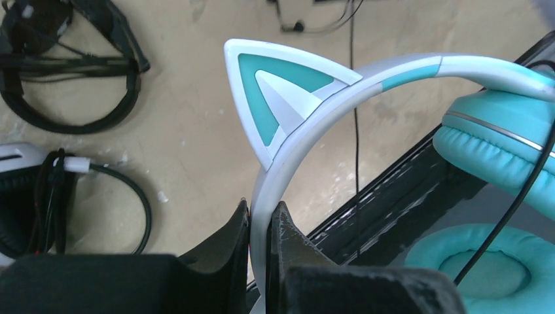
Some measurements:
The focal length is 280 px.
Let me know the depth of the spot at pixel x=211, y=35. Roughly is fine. The spot at pixel x=211, y=35 sits 42 cm from the camera.
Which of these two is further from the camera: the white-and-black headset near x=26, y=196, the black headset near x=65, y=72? In terms of distance to the camera, between the white-and-black headset near x=26, y=196 and the black headset near x=65, y=72 the larger belongs to the black headset.
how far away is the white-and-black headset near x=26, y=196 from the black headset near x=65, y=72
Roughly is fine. Going straight from the black headset near x=65, y=72 to the white-and-black headset near x=26, y=196 covers 17 cm.
